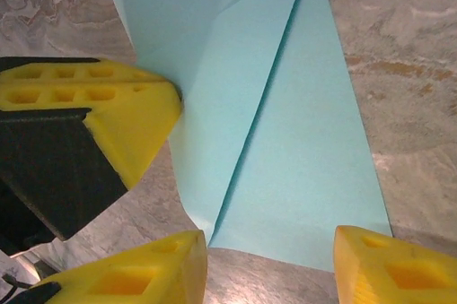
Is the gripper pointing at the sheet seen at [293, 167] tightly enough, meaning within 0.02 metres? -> yes
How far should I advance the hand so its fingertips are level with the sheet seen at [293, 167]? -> 0.031 metres.
